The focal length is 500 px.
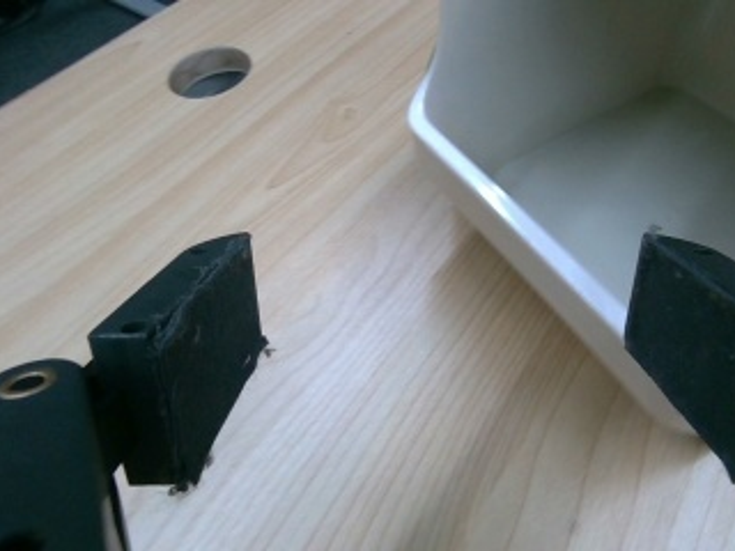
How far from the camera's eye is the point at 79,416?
0.208 feet

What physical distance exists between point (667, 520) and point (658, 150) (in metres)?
0.162

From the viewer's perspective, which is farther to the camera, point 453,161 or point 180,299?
point 453,161

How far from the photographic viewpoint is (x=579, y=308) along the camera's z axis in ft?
0.475

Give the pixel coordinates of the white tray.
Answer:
(520, 219)

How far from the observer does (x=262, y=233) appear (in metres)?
0.235

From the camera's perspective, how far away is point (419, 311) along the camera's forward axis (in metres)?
0.201

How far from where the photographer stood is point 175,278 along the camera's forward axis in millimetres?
87

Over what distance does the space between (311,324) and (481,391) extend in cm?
7.2

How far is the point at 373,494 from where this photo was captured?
0.165m

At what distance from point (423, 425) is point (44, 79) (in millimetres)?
324

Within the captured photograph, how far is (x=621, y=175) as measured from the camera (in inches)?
8.63

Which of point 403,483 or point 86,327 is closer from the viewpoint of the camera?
point 403,483

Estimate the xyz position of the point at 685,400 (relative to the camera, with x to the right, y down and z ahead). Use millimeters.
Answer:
(56, 22, 82)

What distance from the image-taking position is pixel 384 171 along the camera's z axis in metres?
0.247

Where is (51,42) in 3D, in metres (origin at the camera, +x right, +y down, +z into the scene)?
(-0.213, -0.158, 0.355)

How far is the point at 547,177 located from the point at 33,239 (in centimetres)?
24.6
